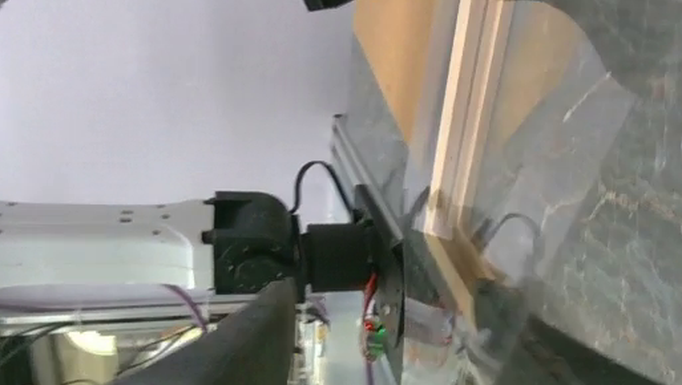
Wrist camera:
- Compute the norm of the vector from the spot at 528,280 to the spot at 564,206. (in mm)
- About 45 mm.
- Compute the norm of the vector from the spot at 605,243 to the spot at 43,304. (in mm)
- About 819 mm.
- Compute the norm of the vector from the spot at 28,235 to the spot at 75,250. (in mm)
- About 33 mm.
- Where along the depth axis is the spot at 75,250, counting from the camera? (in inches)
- 17.8 in.
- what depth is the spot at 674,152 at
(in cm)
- It's 16.5 cm away.
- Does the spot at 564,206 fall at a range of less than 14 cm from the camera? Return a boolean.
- False
